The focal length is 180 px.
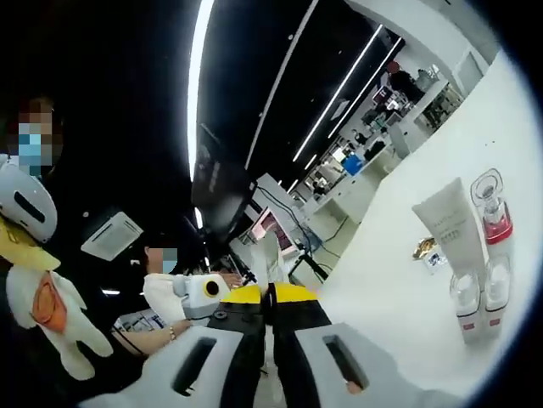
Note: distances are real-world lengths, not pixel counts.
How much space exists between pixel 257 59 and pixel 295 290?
2746mm

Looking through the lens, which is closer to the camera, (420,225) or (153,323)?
(420,225)

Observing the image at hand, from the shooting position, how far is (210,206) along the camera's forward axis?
949 millimetres

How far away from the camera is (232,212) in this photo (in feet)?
2.640

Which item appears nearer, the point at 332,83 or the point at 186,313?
the point at 186,313

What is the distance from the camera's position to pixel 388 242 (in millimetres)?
450

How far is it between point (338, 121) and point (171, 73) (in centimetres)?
520.2

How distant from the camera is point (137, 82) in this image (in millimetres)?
1110

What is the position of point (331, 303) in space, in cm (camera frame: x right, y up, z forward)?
(18.2, -29.0, 44.5)

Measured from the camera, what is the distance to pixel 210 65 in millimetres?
1586

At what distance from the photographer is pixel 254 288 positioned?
0.335ft

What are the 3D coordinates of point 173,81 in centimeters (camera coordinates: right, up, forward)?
(-103.1, 133.1, 139.2)

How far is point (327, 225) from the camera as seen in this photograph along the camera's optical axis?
3785 mm

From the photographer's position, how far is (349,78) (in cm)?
365.1

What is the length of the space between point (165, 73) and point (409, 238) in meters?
2.226

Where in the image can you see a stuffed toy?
(43, 315)

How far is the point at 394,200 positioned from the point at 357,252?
286mm

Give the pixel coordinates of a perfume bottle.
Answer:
[490,208]

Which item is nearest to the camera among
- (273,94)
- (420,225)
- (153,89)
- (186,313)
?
(186,313)

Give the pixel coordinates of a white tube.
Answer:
(454, 225)
